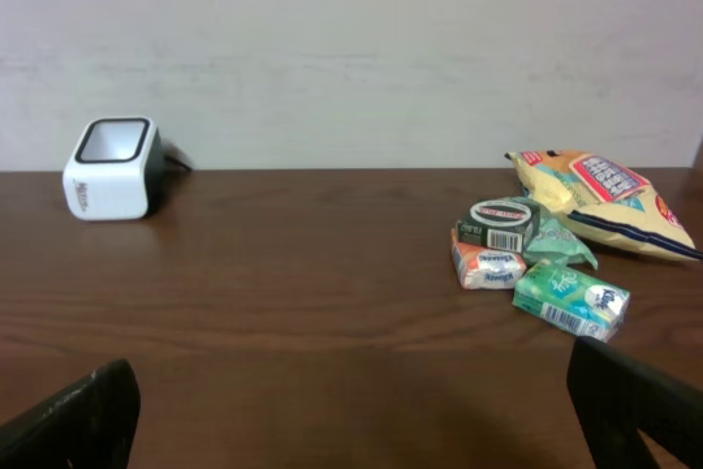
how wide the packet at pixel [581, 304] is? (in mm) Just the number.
50
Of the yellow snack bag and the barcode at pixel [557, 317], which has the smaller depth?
barcode
